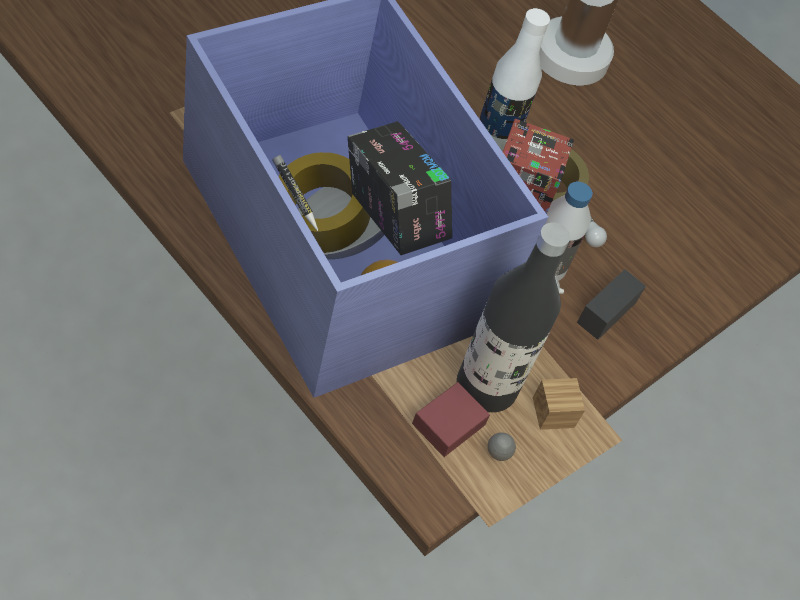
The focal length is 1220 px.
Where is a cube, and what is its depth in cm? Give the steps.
Position in the image: (558, 403)
Endpoints: (557, 379), (560, 428)
Size in the image = √((560 - 557)² + (428 - 379)²) = 49 px
True size ≈ 5.8 cm
Distance from the camera = focal length × true size / size in the image = 1220 × 5.8 / 49 = 144.4 cm
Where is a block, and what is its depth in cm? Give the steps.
Position in the image: (611, 304)
Endpoints: (585, 329), (637, 279)
Size in the image = √((637 - 585)² + (329 - 279)²) = 72 px
True size ≈ 9.3 cm
Distance from the camera = focal length × true size / size in the image = 1220 × 9.3 / 72 = 157.6 cm
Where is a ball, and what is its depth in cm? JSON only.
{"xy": [501, 446], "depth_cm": 138.1}
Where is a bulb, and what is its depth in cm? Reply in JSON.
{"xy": [595, 235], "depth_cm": 158.4}
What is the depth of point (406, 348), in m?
1.427
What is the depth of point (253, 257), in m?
1.440
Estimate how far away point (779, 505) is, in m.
2.422
